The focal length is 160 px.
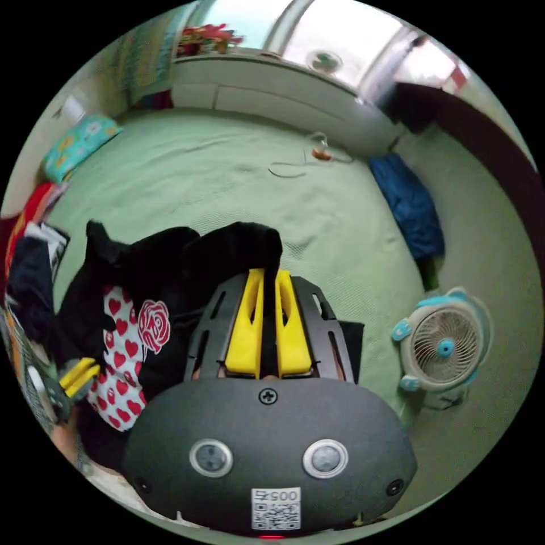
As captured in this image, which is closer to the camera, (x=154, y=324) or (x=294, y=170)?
(x=154, y=324)

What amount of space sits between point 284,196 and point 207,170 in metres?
0.284

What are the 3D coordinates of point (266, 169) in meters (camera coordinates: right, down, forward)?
(-0.028, -0.391, 0.514)

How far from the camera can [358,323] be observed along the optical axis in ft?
1.102

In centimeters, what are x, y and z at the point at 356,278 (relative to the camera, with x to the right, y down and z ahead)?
(23.7, 1.1, 41.8)

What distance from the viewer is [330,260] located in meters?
0.416

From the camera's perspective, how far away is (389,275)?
1.524 feet

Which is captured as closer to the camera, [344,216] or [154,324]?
[154,324]

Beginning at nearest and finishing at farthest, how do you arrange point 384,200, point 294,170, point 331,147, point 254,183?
1. point 254,183
2. point 294,170
3. point 384,200
4. point 331,147

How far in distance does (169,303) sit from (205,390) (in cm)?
28.4

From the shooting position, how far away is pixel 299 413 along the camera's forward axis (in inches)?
1.57

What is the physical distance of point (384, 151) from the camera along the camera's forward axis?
2.749 ft

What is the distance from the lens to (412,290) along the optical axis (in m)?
0.479

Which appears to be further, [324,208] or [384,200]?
[384,200]

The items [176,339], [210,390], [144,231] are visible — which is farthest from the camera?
[144,231]

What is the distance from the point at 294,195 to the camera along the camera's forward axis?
48.9 cm

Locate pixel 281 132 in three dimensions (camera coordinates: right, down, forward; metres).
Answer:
(0.046, -0.848, 0.720)

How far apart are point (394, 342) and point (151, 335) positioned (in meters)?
0.617

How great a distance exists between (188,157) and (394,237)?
91.3 centimetres

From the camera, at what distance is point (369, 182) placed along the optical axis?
0.736 metres

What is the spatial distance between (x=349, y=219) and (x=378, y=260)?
0.585 feet

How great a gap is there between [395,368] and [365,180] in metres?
0.915

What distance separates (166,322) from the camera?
253 millimetres
